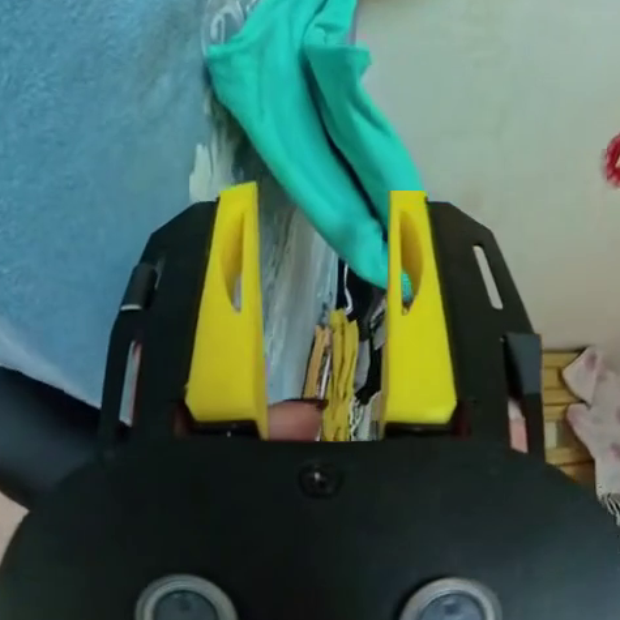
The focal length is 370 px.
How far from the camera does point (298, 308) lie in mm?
684

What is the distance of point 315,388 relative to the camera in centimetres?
103.5

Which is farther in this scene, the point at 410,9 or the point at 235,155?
the point at 410,9

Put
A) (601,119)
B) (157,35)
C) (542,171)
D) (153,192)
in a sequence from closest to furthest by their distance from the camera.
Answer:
(157,35) → (153,192) → (601,119) → (542,171)

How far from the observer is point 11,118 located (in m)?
0.08

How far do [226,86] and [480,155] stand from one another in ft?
4.68

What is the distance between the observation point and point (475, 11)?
81.3cm

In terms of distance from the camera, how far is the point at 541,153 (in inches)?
48.02

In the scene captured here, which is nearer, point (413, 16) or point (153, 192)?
point (153, 192)

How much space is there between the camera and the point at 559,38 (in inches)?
32.06

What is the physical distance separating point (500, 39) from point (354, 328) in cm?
108.2

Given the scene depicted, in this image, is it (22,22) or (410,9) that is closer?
(22,22)

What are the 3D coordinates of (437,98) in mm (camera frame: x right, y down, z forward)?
(471, -739, 1112)

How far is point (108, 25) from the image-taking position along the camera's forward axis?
0.295 ft

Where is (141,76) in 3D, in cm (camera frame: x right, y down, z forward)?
(-7.0, -8.9, 11.7)

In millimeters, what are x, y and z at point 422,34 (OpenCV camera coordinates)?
(375, -871, 918)

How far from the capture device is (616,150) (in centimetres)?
111.9

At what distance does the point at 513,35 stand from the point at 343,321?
111.3cm

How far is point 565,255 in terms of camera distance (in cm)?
169.2

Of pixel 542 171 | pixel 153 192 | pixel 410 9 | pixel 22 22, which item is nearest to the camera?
pixel 22 22

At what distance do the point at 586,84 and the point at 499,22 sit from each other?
17.44 inches

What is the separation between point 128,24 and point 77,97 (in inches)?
1.42

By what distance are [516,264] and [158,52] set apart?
6.725 ft
